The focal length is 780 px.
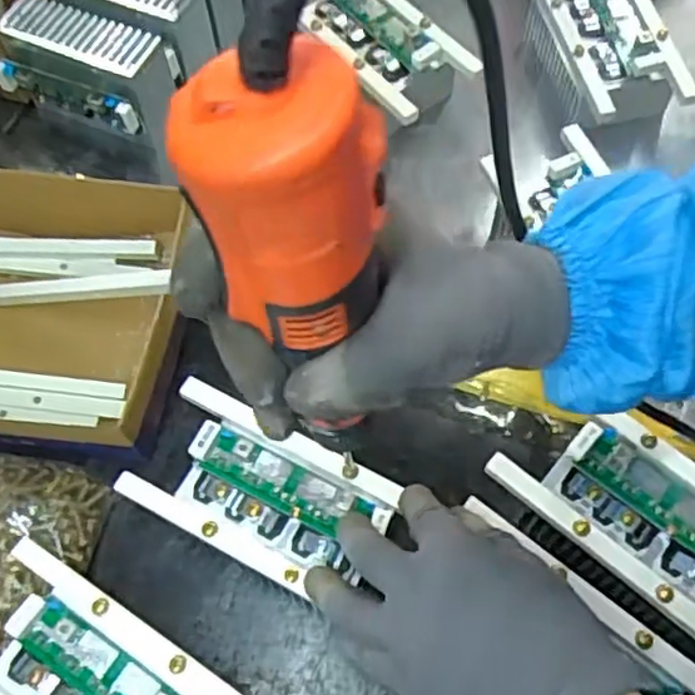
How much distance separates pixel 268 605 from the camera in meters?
0.48

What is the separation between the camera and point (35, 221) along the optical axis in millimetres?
566

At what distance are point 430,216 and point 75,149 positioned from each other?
0.30 metres

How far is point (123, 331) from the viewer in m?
0.55

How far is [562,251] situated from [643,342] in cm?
4.8

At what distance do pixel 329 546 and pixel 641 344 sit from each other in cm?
22.2

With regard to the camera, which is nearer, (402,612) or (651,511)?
(402,612)

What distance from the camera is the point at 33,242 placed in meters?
0.56

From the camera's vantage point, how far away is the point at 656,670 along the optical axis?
16.04 inches

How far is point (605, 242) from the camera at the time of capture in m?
0.30

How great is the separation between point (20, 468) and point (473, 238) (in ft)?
1.21

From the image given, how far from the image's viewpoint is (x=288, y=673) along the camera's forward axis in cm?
46.3

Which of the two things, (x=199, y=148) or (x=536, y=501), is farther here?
(x=536, y=501)

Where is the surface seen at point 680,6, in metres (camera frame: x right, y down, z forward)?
(0.301, -0.307, 0.703)

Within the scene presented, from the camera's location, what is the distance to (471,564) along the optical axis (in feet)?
1.19

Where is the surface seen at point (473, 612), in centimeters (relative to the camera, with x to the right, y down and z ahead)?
(5.7, 11.9, 34.9)

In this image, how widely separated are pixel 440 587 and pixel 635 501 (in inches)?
5.89

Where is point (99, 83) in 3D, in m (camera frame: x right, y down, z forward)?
(-0.182, -0.195, 0.583)

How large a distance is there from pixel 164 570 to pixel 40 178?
27.2 cm

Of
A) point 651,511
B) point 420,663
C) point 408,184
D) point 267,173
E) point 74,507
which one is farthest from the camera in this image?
point 408,184

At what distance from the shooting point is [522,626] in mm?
340

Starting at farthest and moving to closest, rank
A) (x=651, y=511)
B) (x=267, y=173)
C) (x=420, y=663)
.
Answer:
(x=651, y=511) → (x=420, y=663) → (x=267, y=173)
